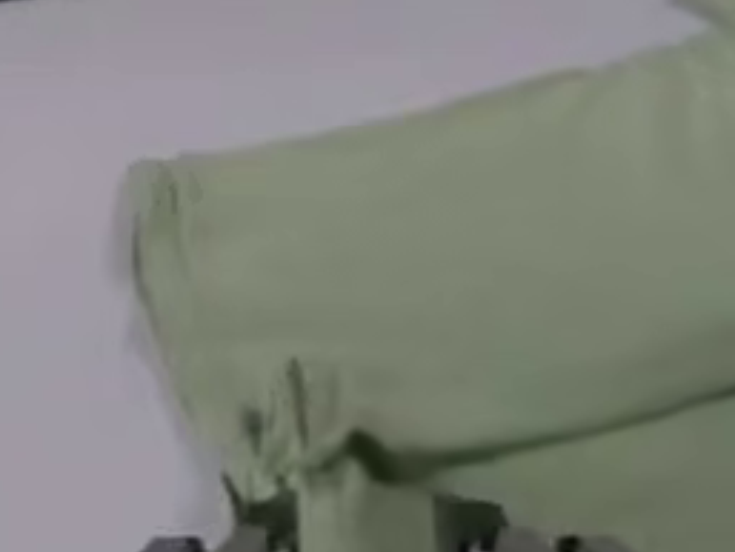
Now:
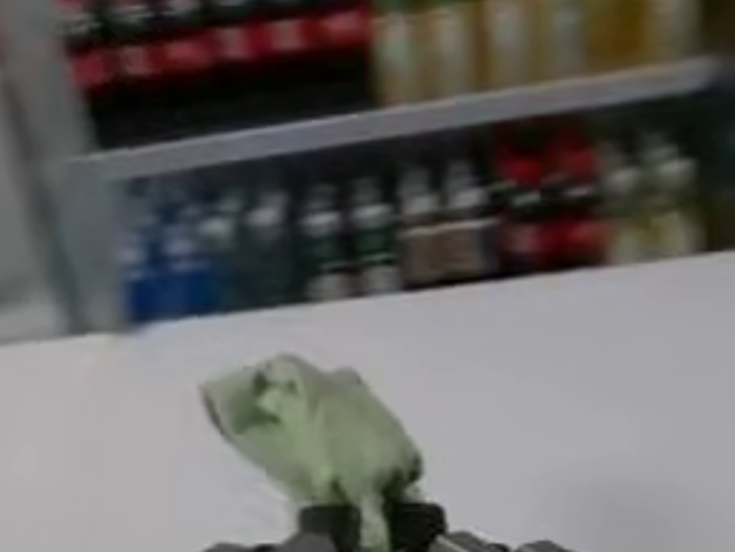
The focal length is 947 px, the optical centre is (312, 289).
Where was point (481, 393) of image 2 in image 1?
[85, 78]
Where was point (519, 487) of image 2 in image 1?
[102, 149]
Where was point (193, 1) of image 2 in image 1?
out of view
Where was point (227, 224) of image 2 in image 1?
out of view
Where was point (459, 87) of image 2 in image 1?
out of view
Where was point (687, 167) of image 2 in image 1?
out of view
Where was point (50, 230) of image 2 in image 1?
out of view
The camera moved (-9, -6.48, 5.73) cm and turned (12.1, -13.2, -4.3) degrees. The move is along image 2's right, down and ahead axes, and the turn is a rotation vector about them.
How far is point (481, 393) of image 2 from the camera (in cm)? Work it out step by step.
In image 1: (85, 78)
Lens distortion: small
With the camera's turn undone = (85, 78) rotated by (-12.1, 13.2, 4.3) degrees = (319, 277)
Parallax in x = 319 - 481 = -162 px
Pixels from centre = 319 - 312 = 7 px
Depth = (focal length * move right - pixels from centre * move ahead) / parallax = (947 * (-9) - 7 * 5.73) / (-162) = (-8523 - 40.11) / (-162) = -8563.11 / (-162) = 52.9 cm
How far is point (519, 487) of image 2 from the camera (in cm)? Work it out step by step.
In image 1: (102, 149)
Lens distortion: small
With the camera's turn undone = (102, 149) rotated by (-12.1, 13.2, 4.3) degrees = (328, 345)
Parallax in x = 328 - 519 = -191 px
Pixels from centre = 328 - 312 = 16 px
Depth = (focal length * move right - pixels from centre * move ahead) / parallax = (947 * (-9) - 16 * 5.73) / (-191) = (-8523 - 91.68) / (-191) = -8614.68 / (-191) = 45.1 cm
